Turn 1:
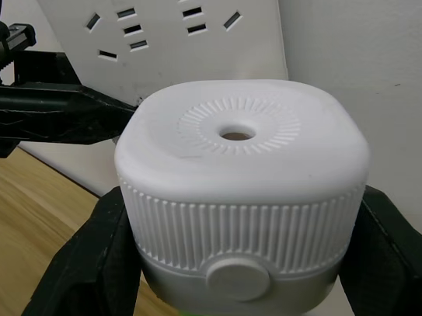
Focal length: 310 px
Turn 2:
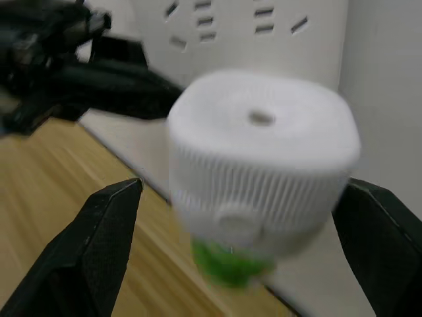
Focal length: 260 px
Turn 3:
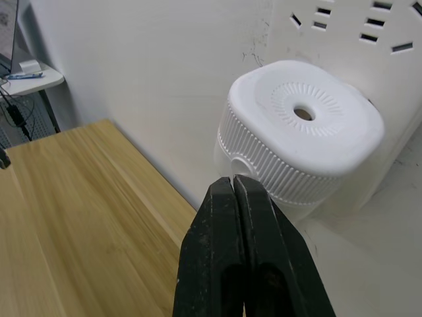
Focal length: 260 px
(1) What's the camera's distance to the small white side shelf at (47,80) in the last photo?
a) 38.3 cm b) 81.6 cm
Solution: b
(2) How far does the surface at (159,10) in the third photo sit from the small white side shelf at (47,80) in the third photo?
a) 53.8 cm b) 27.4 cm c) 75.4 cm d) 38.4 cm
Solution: c
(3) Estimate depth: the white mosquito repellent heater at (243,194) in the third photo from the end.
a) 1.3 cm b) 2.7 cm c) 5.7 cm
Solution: c
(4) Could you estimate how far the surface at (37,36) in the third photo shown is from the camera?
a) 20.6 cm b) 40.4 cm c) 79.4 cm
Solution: c
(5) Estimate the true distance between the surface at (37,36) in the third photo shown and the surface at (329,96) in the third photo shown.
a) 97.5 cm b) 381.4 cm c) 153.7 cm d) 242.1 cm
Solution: a
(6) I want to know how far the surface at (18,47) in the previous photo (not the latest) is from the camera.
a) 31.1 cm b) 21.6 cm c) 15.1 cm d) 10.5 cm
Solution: d
